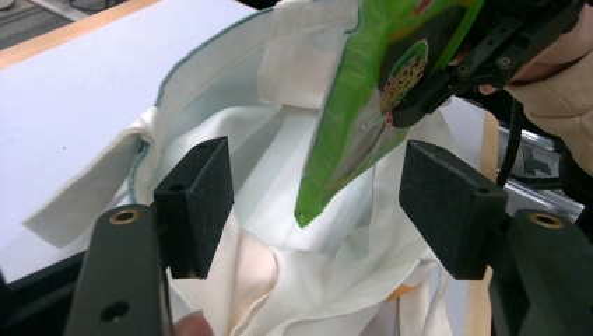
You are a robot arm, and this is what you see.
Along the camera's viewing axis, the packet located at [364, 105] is 5.6 in out.
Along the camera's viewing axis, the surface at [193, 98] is 8.2 in out.
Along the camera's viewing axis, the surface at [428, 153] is 3.7 in out.
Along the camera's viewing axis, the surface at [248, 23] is 8.9 in out.
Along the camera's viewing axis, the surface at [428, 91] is 7.2 in out.
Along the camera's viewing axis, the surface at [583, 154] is 11.8 in out.
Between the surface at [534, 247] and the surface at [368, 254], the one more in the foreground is the surface at [534, 247].
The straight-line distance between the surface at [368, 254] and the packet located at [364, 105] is 4.3 in.
